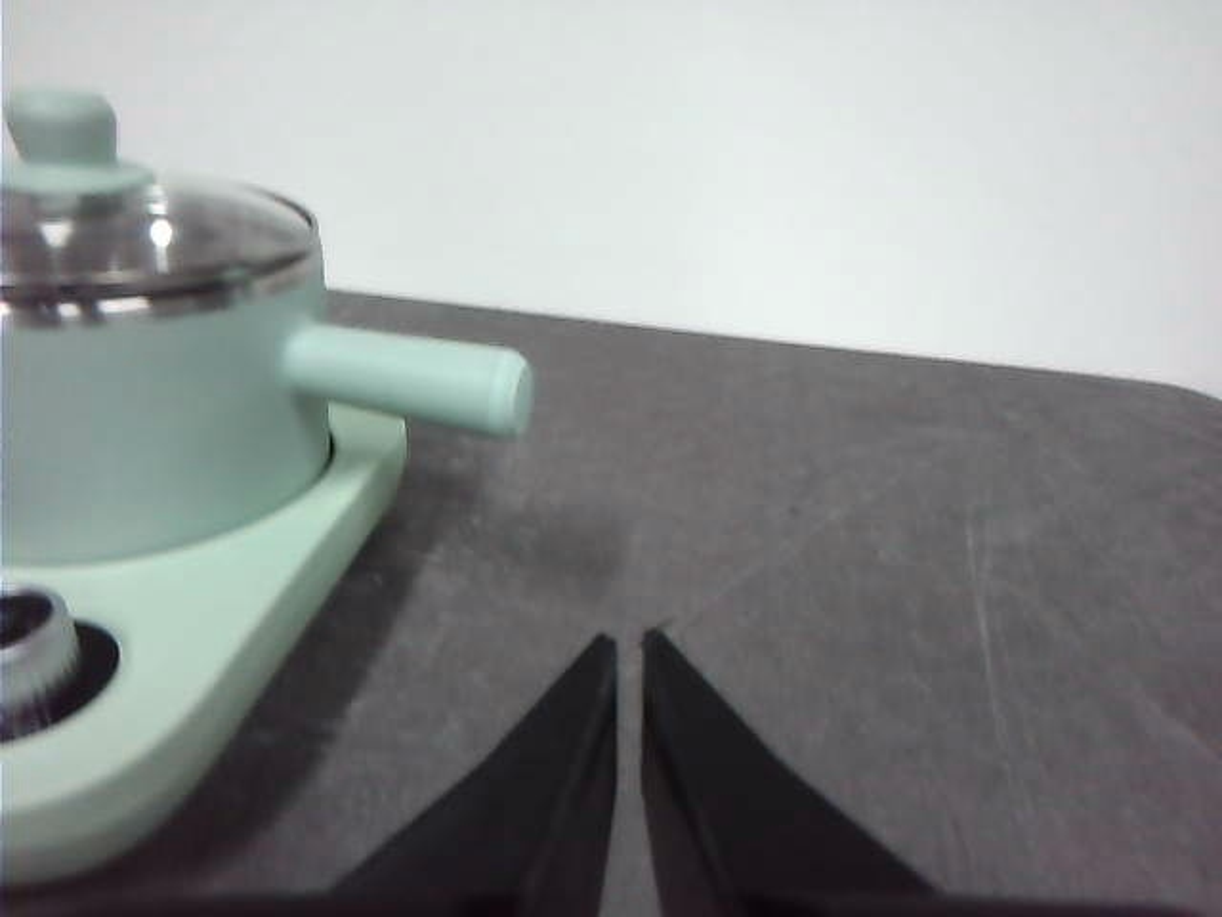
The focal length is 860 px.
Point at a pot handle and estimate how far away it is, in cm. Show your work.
Position in the image: (472, 386)
Opposite edges: (289, 349), (531, 397)
Size in the image = √((531 − 289)² + (397 − 349)²) = 247 px
Actual size ≈ 8.5 cm
Distance from the camera = focal length × actual size ÷ size in the image = 860 × 8.5 ÷ 247 = 29.6 cm
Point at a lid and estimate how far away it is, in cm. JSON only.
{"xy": [100, 228], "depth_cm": 26.5}
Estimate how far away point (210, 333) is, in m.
0.271
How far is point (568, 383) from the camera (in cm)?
60.0
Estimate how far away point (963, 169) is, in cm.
65.1
